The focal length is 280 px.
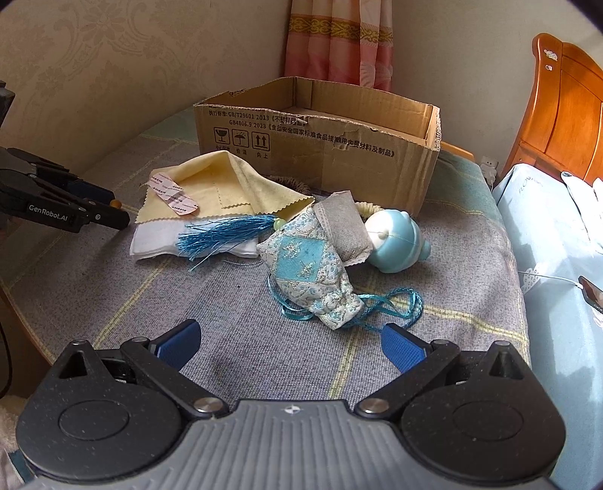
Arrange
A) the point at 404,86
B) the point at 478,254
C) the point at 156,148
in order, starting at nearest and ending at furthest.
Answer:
the point at 478,254 < the point at 156,148 < the point at 404,86

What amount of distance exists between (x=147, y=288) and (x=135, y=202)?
126 millimetres

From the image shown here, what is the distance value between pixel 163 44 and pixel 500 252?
0.596m

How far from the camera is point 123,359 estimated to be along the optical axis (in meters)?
0.077

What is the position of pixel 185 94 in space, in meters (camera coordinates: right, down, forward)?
(-0.221, -0.339, 0.477)

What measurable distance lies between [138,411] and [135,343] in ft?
0.125

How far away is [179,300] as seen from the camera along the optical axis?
0.184m

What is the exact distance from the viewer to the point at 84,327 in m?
0.160

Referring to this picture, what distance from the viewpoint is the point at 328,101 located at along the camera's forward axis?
42.4cm

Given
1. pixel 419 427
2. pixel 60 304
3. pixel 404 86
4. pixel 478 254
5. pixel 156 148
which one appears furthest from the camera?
pixel 404 86

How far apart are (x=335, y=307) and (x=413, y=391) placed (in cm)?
10.2

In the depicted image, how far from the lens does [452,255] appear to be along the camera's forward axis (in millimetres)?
226

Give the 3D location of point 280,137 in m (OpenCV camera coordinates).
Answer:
(-0.011, -0.115, 0.248)

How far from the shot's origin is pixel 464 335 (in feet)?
0.555

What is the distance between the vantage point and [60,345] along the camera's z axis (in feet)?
0.477

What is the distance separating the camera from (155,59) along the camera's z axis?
0.361m

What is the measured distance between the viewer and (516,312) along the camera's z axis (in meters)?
0.185

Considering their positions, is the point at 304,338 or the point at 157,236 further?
the point at 157,236

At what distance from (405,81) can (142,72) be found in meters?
1.042

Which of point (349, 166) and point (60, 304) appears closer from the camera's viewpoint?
point (60, 304)

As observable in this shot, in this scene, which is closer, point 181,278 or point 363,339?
point 363,339

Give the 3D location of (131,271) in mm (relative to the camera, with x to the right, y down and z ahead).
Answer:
(-129, 10, 199)

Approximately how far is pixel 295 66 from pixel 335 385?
0.909 metres
